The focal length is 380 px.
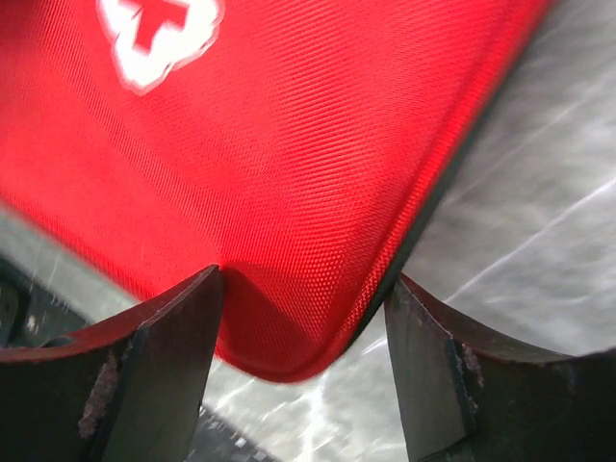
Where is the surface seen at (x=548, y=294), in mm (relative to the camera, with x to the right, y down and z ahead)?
(119, 33, 192)

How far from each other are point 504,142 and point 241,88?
0.436 ft

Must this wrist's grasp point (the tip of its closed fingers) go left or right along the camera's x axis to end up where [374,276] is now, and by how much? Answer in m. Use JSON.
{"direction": "right", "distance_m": 0.027}

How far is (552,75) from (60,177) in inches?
9.35

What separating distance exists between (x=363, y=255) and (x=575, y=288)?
12.7cm

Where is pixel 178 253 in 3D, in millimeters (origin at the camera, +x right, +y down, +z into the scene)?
(-58, 10, 159)

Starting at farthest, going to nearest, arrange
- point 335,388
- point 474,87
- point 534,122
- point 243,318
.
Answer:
point 335,388
point 534,122
point 243,318
point 474,87

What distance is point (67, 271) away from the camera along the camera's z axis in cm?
30.0

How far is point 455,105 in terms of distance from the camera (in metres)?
0.126

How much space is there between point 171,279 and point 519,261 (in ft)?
0.557

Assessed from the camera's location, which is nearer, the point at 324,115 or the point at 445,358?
the point at 445,358

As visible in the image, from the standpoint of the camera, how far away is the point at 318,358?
0.476 feet

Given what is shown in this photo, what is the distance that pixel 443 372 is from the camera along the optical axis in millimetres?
78

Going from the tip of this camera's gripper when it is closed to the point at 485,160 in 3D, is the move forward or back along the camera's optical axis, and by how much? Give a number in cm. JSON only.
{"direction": "forward", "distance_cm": 4.5}

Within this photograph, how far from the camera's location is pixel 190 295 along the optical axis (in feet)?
0.365

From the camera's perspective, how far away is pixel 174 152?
155 mm

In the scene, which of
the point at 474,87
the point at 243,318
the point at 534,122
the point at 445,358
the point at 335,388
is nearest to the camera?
the point at 445,358

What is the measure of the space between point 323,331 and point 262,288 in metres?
0.029

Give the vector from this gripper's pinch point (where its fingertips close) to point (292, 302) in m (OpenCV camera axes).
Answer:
(-0.004, 0.010, -0.004)

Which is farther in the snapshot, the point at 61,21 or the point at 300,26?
the point at 61,21

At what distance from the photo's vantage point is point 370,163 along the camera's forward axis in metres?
0.132

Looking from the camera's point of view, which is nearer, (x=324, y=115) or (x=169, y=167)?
(x=324, y=115)

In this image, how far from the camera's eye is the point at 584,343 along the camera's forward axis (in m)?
0.189

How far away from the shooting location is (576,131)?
180mm

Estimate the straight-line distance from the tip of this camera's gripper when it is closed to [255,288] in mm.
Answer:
19

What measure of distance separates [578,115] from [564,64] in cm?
2.5

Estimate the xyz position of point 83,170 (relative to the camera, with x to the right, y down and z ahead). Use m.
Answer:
(-0.105, -0.026, 0.169)
